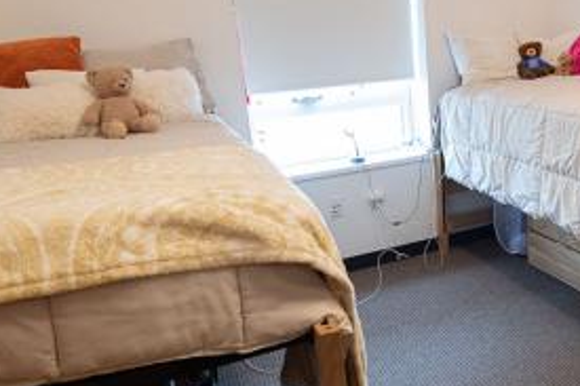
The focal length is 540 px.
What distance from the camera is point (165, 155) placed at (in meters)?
1.48

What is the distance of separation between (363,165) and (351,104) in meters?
0.41

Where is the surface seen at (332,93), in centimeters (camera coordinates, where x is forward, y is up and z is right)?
(310, 58, 27)

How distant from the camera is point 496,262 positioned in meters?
2.90

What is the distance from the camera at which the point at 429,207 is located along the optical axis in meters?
3.14

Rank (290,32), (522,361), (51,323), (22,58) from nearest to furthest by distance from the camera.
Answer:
(51,323)
(522,361)
(22,58)
(290,32)

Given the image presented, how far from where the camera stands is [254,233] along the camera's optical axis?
0.93 meters

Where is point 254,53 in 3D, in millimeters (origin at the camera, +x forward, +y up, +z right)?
(2901, 732, -154)

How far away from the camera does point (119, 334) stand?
97 cm

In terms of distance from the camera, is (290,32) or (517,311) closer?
(517,311)

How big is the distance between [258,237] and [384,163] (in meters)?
2.17

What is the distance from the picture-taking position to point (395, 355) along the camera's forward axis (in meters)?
2.22

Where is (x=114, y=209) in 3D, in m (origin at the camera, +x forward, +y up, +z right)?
(0.97, -0.02, -0.27)

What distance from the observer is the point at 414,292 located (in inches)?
107

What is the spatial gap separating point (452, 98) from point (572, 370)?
59.1 inches

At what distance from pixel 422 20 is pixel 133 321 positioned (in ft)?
8.26

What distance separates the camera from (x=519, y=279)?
2654mm

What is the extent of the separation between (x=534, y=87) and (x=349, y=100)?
43.5 inches

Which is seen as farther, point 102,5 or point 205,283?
point 102,5

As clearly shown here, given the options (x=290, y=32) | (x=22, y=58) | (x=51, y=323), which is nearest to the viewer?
(x=51, y=323)

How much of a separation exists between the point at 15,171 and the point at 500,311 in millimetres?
1949

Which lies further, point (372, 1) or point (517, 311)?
point (372, 1)

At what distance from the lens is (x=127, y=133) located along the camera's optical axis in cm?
212
